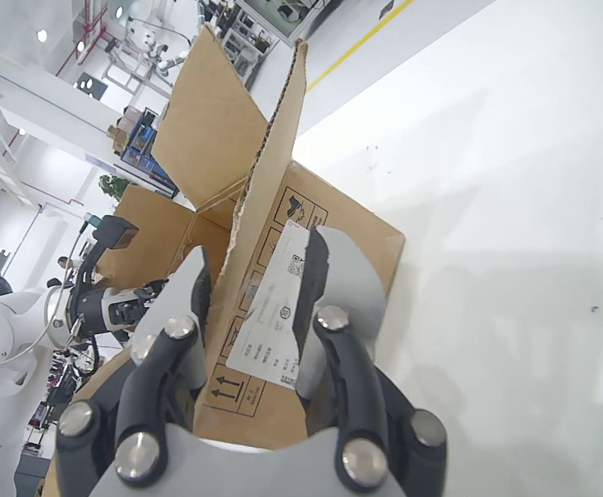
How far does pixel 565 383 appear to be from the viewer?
186 mm

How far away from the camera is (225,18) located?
422.2cm

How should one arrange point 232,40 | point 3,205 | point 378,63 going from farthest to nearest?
point 3,205 > point 232,40 > point 378,63

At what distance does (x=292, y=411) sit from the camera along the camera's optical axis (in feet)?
0.803

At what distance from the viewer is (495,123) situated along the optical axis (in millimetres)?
301

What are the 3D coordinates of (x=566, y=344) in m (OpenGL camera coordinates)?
(0.164, -0.059, -0.195)

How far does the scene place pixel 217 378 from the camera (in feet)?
0.695

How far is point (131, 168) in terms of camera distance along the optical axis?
16.266 feet

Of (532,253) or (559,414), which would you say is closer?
(559,414)

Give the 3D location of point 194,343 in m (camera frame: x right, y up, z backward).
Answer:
(-0.030, -0.026, -0.079)

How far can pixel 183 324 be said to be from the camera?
8.1cm

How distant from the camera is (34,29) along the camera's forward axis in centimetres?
447.6

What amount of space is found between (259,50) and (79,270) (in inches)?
215.51

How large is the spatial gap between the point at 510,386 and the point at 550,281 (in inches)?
2.98

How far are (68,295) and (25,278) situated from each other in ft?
24.282

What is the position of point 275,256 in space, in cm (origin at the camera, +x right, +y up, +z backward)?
(-2.2, -0.6, -23.4)

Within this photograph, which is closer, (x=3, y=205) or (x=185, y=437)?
(x=185, y=437)

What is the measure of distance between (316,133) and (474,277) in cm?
46.3

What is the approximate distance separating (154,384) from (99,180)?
287.12 inches

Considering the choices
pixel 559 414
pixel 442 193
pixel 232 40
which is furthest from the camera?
pixel 232 40

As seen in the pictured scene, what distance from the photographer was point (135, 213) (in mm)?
421

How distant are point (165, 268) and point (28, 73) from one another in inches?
240.53

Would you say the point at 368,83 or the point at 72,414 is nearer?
the point at 72,414
